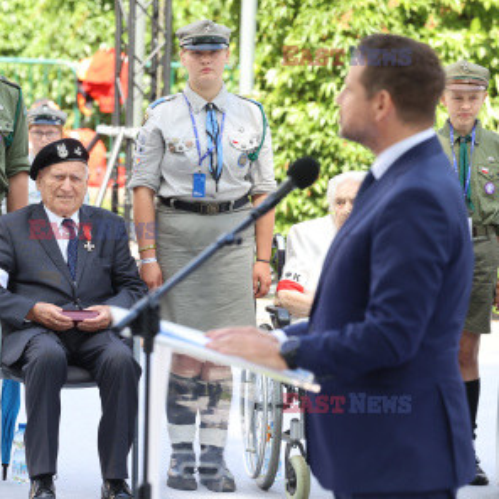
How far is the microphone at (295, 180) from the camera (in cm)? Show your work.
Opposite edges: (247, 226), (315, 158)
Physical size parallel to the image plane ≈ 22.2 cm
Apparent size = √((315 - 247)² + (226 - 158)²) = 96 px
Focal length ≈ 2340 px
Depth = focal length × physical size / apparent size = 2340 × 22.2 / 96 = 541.1 cm
